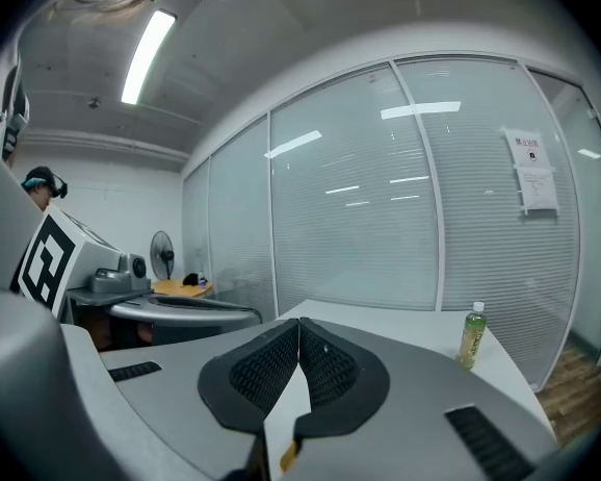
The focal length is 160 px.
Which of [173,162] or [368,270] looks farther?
[173,162]

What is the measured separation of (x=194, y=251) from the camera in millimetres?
1981

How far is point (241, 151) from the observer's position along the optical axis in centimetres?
140.1

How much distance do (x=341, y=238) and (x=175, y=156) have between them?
299.1cm

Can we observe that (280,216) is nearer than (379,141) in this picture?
No

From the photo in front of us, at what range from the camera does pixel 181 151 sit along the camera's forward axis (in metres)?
2.083

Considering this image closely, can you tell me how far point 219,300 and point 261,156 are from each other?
1630mm

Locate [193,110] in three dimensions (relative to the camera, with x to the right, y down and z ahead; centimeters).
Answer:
(-181.4, -225.0, 192.5)

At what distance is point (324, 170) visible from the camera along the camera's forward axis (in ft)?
3.157

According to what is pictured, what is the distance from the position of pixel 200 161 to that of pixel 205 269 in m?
1.530

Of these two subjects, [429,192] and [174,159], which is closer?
[429,192]

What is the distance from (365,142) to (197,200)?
215.4cm

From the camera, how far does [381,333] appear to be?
1.833ft

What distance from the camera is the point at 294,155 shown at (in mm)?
1079

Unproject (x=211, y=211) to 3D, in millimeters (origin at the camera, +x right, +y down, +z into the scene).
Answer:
(-1051, -343, 1692)

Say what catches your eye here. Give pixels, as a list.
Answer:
- bottle [471, 334]

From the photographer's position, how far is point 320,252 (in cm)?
98.9

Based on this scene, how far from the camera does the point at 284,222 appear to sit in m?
1.137
